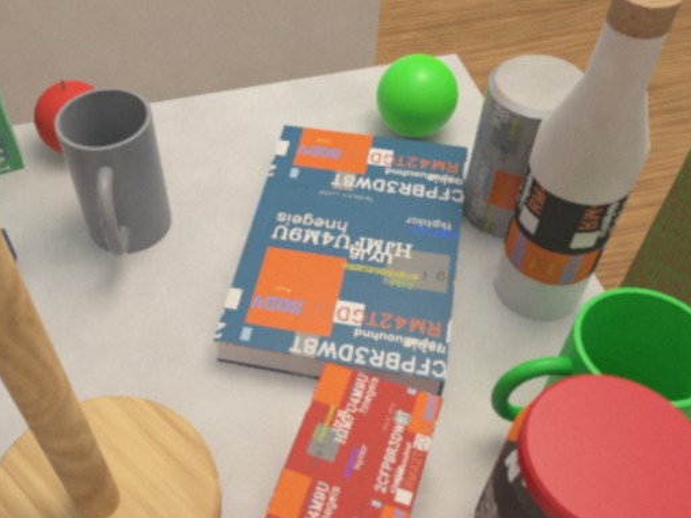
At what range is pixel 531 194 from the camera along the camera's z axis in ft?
1.55

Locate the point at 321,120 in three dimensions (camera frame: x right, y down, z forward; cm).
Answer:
(-2.2, -12.1, 66.9)

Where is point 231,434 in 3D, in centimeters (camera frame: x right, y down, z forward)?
(-7.1, 11.0, 47.4)

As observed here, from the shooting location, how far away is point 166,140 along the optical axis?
64.6cm

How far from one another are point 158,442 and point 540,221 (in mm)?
267

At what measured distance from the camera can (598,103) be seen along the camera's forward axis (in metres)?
0.42

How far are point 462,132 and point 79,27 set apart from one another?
0.49 metres

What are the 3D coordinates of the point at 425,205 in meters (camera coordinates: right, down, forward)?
(0.058, -0.039, 0.573)

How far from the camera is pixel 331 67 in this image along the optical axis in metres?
1.02

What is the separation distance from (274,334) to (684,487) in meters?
0.24

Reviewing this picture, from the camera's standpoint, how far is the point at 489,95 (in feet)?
1.69

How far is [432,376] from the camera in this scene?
479 millimetres

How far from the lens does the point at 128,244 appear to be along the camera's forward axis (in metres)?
0.54

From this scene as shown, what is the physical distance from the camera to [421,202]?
574 millimetres

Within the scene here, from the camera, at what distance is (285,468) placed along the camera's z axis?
383 millimetres
